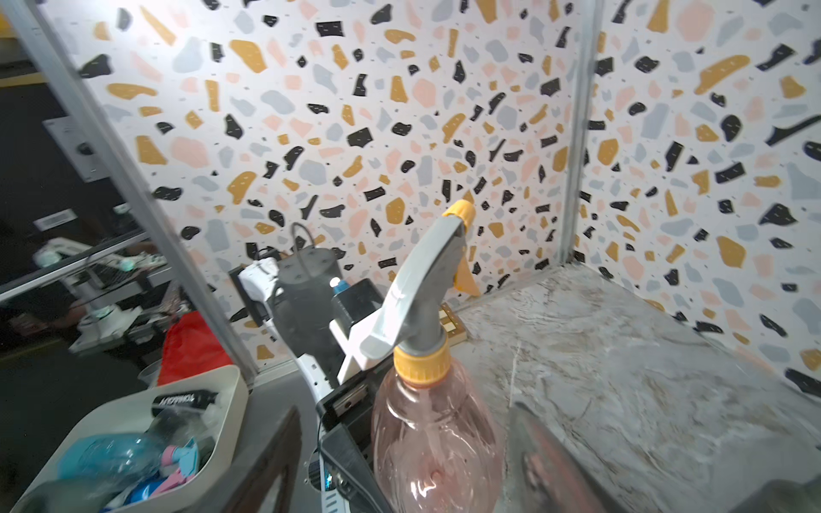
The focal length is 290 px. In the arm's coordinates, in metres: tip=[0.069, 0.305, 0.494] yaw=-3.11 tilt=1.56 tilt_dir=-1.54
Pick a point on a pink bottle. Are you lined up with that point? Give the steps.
Pink bottle: at (433, 445)
Spot straight below the gripper: below the picture
Error right in the picture ≈ 0.003 m
Error up in the picture ≈ 0.029 m
Picture right, in the arm's axes = (cos(yaw), sin(yaw)) = (cos(-3.11), sin(-3.11)) = (-1.000, -0.032)
Picture up, in the arm's axes = (-sin(yaw), cos(yaw)) = (0.032, -1.000)
Move = error right × picture right + error up × picture up = 0.003 × (-1.000, -0.032) + 0.029 × (0.032, -1.000) = (-0.002, -0.029) m
Goal = tip + move = (0.069, 0.305) + (-0.002, -0.029) = (0.067, 0.276) m
Distance to move = √((-0.002)² + (-0.029)²) = 0.029 m
Lined up (within 0.02 m)? 0.029 ≥ 0.02, so no
